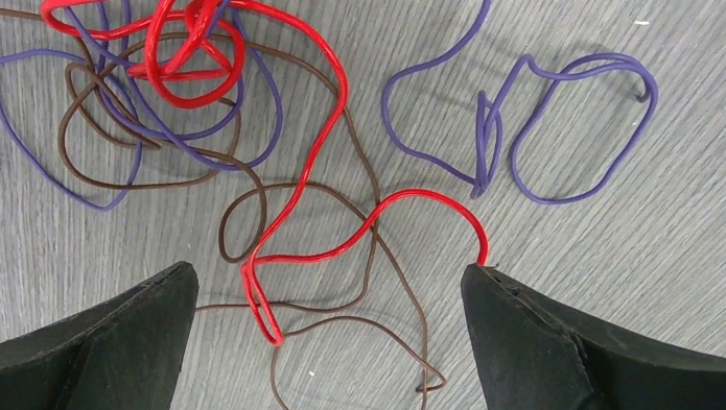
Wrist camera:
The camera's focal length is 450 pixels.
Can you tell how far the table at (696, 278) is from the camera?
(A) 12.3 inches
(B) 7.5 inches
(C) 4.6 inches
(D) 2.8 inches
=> (B)
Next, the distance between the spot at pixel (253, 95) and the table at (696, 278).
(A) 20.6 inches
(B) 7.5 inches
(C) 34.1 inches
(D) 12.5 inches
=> (B)
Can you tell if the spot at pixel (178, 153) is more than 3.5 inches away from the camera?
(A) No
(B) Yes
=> (B)
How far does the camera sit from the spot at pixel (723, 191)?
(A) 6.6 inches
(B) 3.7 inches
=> (A)
